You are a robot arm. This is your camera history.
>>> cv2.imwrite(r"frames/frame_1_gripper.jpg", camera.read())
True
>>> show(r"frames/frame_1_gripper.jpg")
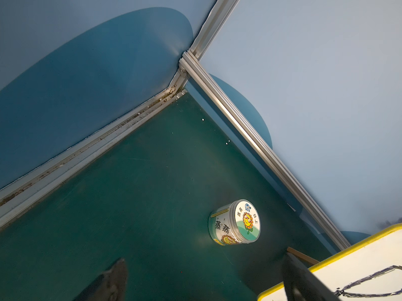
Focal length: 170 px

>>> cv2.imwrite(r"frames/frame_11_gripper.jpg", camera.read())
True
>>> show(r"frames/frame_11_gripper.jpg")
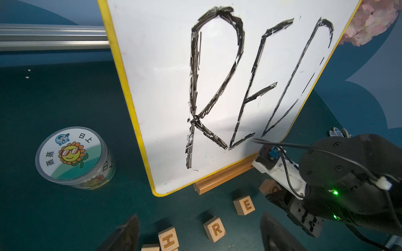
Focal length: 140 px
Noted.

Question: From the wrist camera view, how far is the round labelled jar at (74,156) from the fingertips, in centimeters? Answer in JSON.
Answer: {"result_cm": 21.2}

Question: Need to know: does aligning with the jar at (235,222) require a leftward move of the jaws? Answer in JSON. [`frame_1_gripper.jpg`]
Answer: {"result": false}

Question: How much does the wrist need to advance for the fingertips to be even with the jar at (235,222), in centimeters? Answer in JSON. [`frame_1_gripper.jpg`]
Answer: {"result_cm": 18.1}

